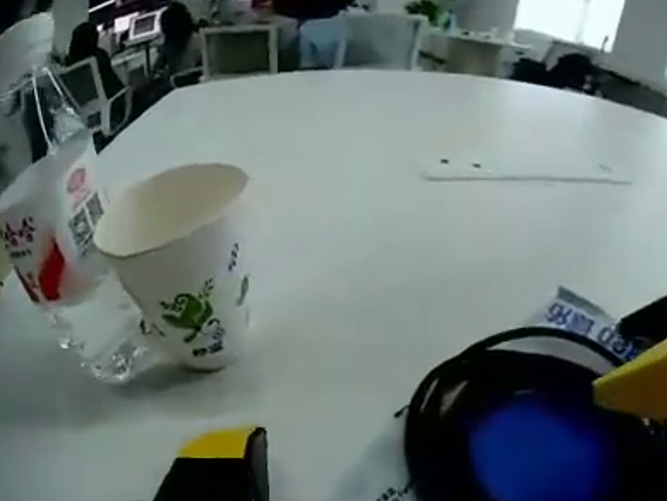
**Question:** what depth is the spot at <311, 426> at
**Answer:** ~148 mm

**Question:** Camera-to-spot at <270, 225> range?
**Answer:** ~274 mm

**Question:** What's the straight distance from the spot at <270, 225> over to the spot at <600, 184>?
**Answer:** ~358 mm

